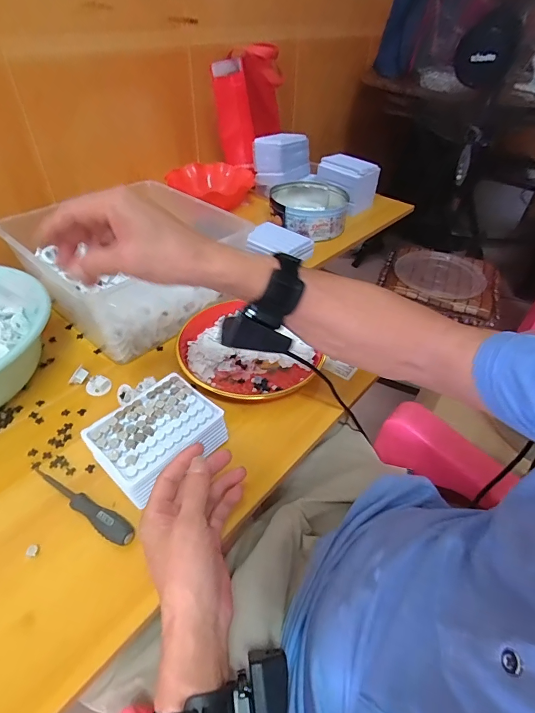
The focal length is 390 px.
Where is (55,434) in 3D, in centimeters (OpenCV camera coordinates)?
(-26.3, 9.7, 47.9)

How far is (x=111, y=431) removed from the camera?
1.399 ft

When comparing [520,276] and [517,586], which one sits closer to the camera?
[517,586]

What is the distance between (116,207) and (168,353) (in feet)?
0.983

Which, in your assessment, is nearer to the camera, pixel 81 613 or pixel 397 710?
pixel 397 710

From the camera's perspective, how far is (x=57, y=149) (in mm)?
854

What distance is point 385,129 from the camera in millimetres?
1392

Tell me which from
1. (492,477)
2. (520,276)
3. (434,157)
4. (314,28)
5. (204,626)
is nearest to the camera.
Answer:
(204,626)

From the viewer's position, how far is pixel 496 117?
133.6cm

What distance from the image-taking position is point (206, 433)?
440mm

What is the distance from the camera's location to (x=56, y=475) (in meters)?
0.441

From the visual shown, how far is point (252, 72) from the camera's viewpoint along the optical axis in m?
0.974

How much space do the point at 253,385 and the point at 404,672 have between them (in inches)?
14.01

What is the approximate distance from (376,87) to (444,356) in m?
1.269

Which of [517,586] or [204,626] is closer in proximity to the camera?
[517,586]

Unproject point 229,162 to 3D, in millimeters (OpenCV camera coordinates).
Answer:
(-106, -546, 1091)

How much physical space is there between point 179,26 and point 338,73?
0.778 meters

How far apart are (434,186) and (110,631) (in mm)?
1766

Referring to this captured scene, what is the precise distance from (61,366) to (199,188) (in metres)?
0.687

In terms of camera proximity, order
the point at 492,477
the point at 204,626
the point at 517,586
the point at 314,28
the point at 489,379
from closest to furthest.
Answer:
the point at 517,586
the point at 204,626
the point at 489,379
the point at 492,477
the point at 314,28

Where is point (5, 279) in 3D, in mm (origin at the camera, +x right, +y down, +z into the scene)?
(-399, -117, 589)

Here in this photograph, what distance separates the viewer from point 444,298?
985mm

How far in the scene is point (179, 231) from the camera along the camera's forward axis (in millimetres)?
323
